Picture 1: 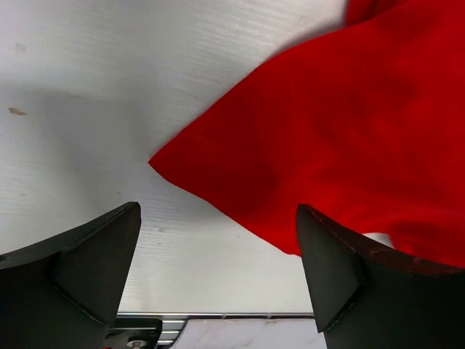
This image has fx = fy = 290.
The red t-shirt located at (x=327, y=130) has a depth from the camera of 147 mm.
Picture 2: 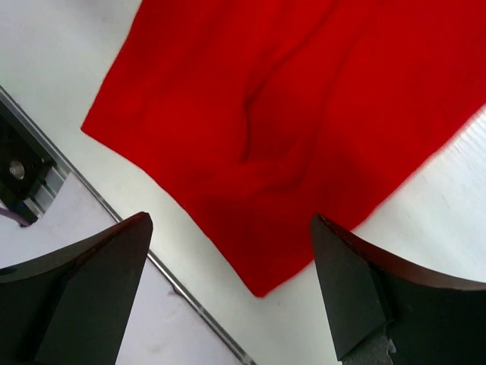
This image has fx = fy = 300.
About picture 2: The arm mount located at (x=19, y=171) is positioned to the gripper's left.
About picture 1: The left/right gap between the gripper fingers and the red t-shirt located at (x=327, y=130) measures 57 mm right.
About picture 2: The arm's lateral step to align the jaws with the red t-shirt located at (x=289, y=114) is 38 mm right.
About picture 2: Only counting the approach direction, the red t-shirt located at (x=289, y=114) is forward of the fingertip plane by 90 mm.
